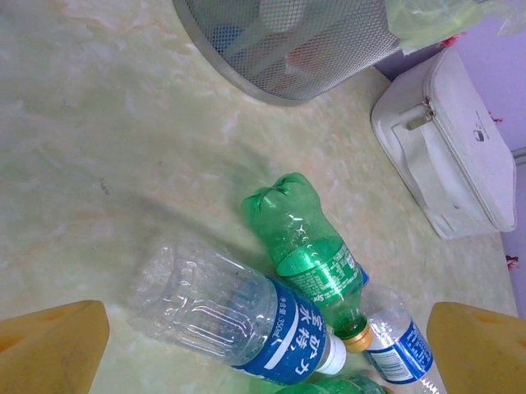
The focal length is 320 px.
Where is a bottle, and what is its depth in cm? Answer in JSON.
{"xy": [311, 256], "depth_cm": 24.4}
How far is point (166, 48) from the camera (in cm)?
27.6
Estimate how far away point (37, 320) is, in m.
0.073
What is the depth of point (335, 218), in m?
0.359
